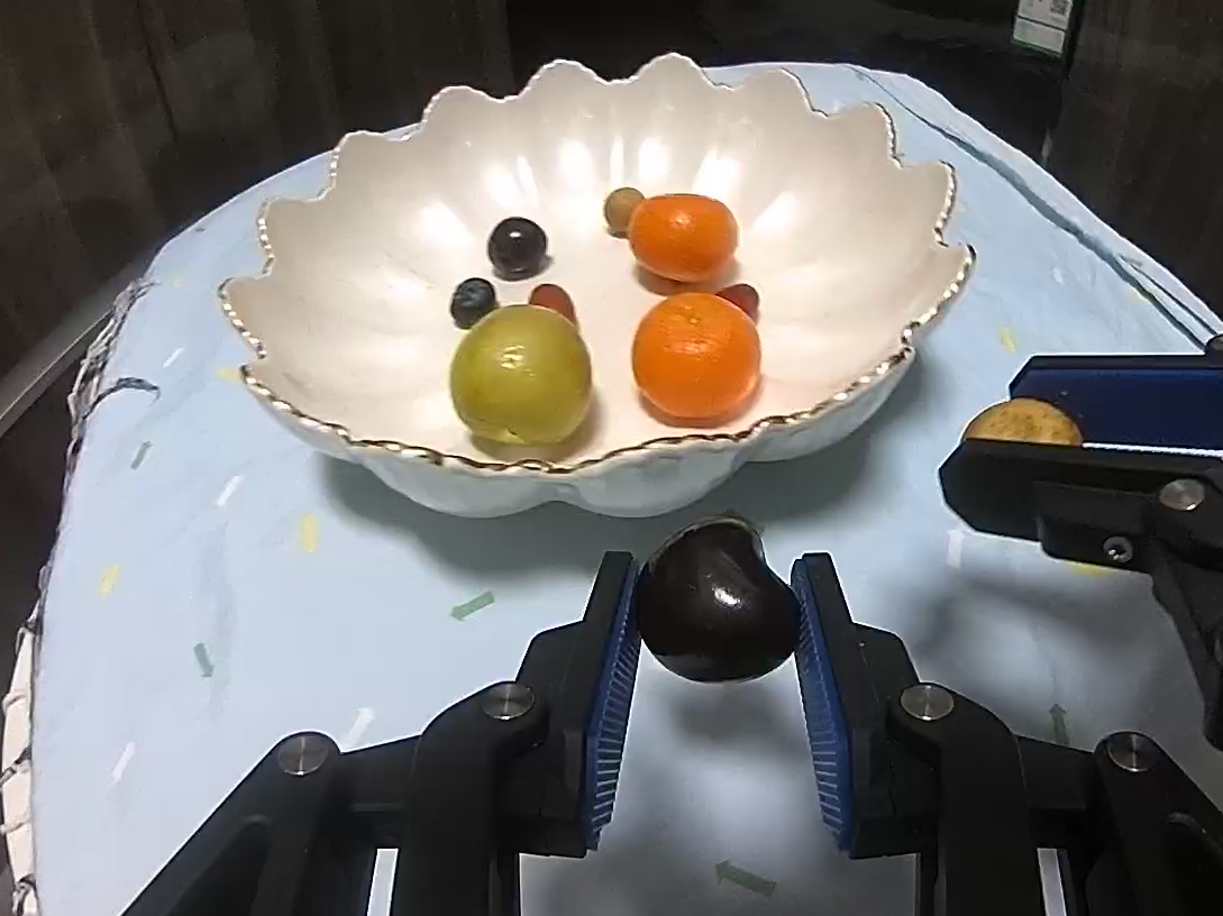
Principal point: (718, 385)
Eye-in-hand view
What translation vector, in inches, points from the camera to the blueberry? Axes: x right, y down, z forward.
[-3.9, -1.7, 10.8]
Tell me the coordinates of the dark grape in the camera's frame of reference, where the axes are x right, y down, z forward, in inches.
[-3.4, -2.7, 11.5]
From the gripper camera's point of view, where exactly is the dark purple plum? Please answer with x, y, z in inches using the axes x right, y down, z forward.
[0.1, 1.4, 4.2]
